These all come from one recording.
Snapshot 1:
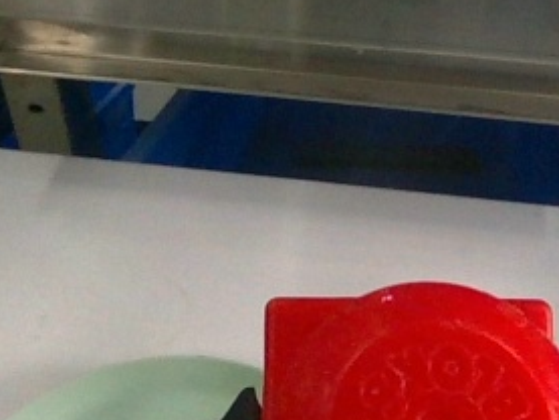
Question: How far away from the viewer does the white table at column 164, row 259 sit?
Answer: Roughly 447 millimeters

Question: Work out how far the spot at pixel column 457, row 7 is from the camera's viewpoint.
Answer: Roughly 377 millimeters

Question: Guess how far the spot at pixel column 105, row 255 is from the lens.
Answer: Roughly 451 millimeters

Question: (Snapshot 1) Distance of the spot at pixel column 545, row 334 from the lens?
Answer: Roughly 80 millimeters

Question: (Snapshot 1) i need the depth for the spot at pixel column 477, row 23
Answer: Roughly 380 millimeters

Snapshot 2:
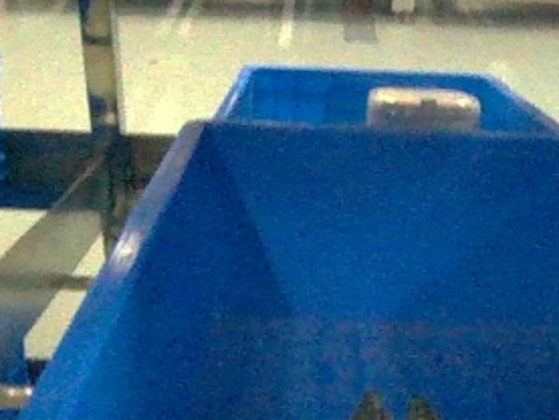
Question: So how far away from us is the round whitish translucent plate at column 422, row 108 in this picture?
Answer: Roughly 919 millimeters

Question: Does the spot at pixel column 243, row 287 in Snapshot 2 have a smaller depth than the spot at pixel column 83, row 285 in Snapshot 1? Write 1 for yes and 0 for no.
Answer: 0

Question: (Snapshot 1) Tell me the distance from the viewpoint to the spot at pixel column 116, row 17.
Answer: Roughly 415 millimeters

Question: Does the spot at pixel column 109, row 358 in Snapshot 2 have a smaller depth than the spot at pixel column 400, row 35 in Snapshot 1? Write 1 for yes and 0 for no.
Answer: 1

